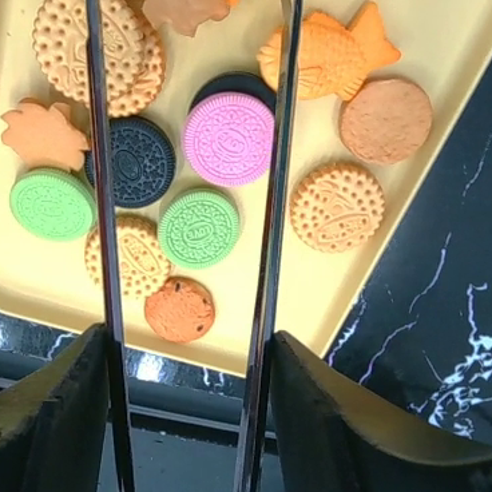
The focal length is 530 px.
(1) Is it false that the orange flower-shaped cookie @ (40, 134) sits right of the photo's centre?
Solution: Yes
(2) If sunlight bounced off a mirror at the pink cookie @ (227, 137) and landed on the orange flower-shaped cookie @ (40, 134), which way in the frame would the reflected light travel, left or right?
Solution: Left
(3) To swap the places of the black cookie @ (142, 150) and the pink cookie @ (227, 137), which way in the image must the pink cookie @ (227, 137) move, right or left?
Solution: Left
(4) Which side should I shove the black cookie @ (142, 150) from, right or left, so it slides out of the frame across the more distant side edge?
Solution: Left
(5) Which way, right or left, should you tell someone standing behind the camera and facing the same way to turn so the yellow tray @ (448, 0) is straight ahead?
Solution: Right
